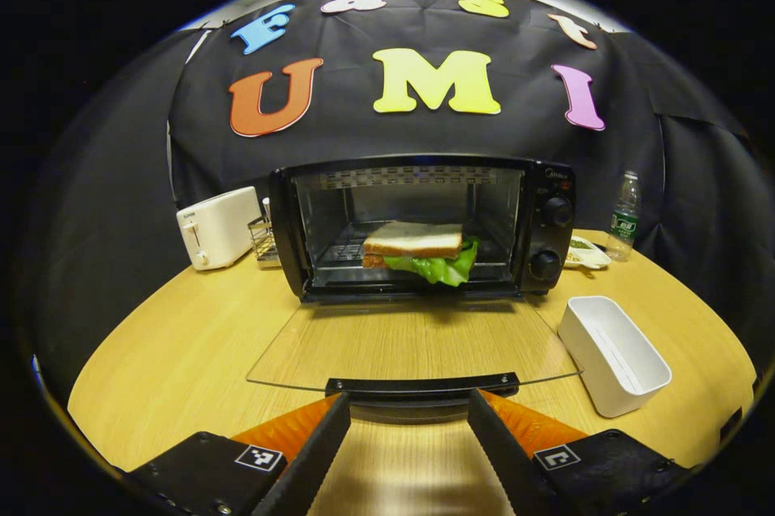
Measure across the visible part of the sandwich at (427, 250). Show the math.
Physical span ≈ 12.2 cm
Edges: (364, 241), (474, 258)
Apparent span = √((474 - 364)² + (258 - 241)²) = 111 px
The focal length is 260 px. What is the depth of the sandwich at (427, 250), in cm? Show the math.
Distance = focal length × physical span / apparent span = 260 × 12.2 / 111 = 28.6 cm
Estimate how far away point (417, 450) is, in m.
0.161
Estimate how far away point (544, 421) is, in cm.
9.5
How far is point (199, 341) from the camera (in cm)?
25.6
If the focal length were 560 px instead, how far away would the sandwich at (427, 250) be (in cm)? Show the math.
Distance = focal length × physical span / apparent span = 560 × 12.2 / 111 = 61.5 cm
